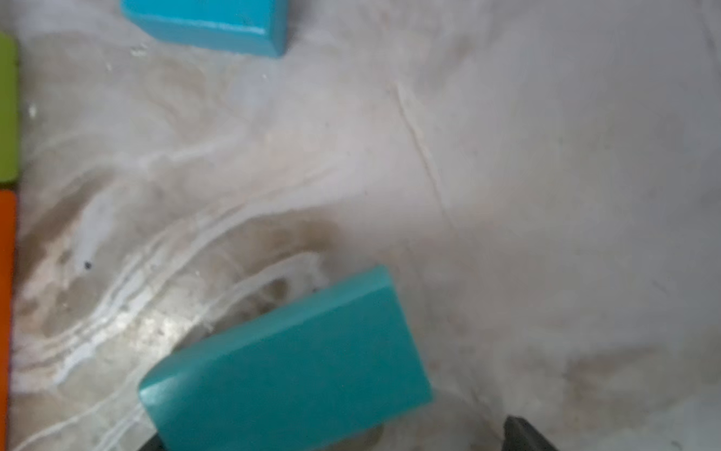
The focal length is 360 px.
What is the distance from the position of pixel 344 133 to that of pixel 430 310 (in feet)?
0.152

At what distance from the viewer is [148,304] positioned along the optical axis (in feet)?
0.291

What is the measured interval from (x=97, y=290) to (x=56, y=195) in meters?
0.023

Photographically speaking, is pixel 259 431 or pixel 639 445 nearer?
pixel 259 431

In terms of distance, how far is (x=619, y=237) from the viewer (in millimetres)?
93

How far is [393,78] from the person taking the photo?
0.279 ft

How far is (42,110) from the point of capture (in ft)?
0.266

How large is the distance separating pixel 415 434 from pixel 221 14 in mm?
103

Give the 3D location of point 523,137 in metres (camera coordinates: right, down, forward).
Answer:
(0.039, -0.019, 0.089)

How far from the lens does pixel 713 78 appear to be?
0.089 m

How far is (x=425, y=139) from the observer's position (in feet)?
0.286

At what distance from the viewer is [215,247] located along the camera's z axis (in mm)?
88

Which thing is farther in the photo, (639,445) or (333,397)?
(639,445)

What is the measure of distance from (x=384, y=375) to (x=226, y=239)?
0.048 metres

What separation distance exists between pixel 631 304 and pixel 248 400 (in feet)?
0.320

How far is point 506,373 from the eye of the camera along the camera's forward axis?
0.317 feet

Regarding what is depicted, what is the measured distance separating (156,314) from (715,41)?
0.147m

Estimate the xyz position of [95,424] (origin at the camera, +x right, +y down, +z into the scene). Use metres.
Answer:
(-0.070, 0.049, 0.092)

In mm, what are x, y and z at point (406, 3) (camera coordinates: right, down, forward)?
(10, -46, 83)

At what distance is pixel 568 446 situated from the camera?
101mm
